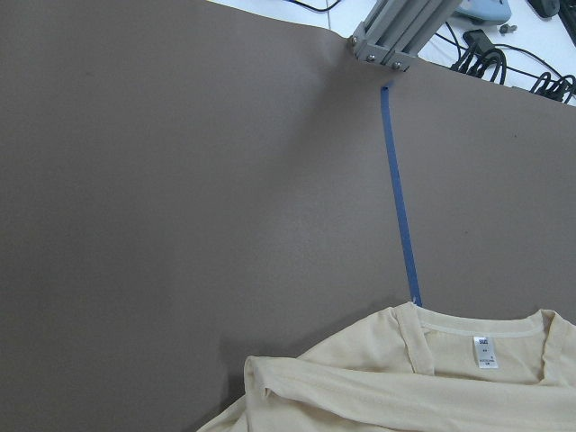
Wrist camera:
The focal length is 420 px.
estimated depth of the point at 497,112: 504 millimeters.
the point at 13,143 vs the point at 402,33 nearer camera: The point at 13,143.
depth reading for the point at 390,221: 379 millimeters.
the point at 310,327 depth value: 313 millimeters.
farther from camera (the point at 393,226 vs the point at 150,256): The point at 393,226.
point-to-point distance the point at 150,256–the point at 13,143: 121 millimeters.
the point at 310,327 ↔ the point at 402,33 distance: 301 millimeters.
